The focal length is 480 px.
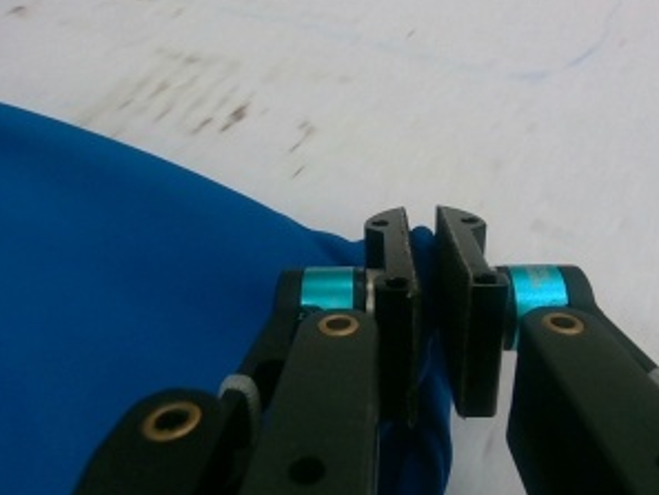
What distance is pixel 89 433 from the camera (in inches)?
4.73

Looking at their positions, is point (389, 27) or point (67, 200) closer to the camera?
point (67, 200)

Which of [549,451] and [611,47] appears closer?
[549,451]

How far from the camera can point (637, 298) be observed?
127 millimetres

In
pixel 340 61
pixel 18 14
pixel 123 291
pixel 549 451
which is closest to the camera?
pixel 549 451

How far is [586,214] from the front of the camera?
14.4 centimetres

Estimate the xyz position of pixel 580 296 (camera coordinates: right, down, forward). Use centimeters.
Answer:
(4.3, 0.8, 8.0)

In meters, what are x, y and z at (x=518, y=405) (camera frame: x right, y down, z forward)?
(0.029, 0.024, 0.072)

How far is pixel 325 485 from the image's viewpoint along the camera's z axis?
0.149 ft

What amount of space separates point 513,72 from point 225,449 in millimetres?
180

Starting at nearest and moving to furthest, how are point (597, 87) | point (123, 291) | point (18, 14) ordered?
1. point (123, 291)
2. point (597, 87)
3. point (18, 14)

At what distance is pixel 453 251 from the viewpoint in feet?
0.304

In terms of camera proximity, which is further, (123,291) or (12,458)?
(123,291)

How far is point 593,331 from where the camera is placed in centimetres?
6.6

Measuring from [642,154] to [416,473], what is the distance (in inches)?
5.10

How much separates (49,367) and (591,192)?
169 mm

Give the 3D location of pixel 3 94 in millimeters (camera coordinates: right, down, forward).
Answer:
(-151, -71, 238)

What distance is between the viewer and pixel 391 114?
0.604 feet

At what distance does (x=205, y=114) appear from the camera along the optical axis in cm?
20.4

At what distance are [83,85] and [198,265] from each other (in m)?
0.138

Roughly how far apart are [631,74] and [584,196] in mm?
64

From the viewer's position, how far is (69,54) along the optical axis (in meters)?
0.249

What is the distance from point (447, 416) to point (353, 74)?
148 mm
